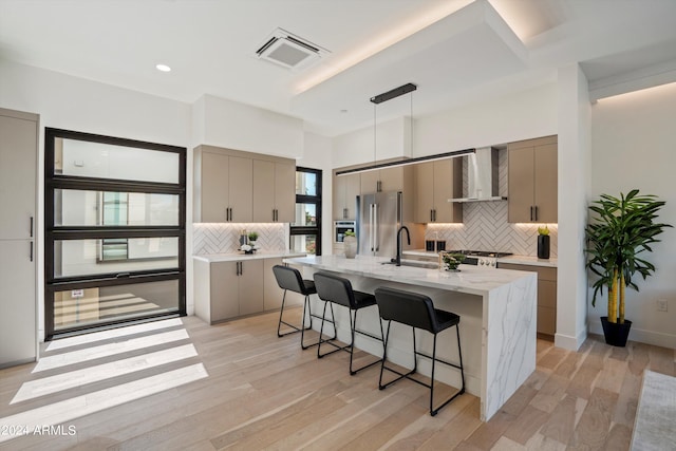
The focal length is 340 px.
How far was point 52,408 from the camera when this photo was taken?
97.5 inches

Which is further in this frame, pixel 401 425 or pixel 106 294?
pixel 106 294

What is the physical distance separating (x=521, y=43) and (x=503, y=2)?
0.56 meters

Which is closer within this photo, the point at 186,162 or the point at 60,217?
the point at 60,217

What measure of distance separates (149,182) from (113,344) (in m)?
2.13

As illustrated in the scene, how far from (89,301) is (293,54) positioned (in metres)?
3.88

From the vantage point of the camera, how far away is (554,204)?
405cm

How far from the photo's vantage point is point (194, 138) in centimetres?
485

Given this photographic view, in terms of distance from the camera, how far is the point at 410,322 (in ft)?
8.07

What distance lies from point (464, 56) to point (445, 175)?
7.33 ft

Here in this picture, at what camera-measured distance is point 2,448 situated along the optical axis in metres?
2.05

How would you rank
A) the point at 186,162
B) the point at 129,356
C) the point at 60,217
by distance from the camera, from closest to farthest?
1. the point at 129,356
2. the point at 60,217
3. the point at 186,162

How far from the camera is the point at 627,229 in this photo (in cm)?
352

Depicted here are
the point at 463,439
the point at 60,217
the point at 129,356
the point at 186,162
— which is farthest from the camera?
the point at 186,162

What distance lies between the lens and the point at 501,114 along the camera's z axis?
179 inches

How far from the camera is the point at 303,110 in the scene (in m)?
4.62

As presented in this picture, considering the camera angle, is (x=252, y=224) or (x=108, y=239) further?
(x=252, y=224)

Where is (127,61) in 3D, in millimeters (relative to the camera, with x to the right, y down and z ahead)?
(-2265, -1760, 3611)

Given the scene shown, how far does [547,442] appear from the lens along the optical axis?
6.89 feet

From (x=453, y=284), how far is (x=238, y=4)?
272 centimetres

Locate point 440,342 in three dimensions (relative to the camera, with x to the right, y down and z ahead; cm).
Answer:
(88, 100, 287)

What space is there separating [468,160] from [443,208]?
83cm

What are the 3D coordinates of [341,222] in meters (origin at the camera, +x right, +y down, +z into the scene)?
(0.07, -0.06, 6.34)
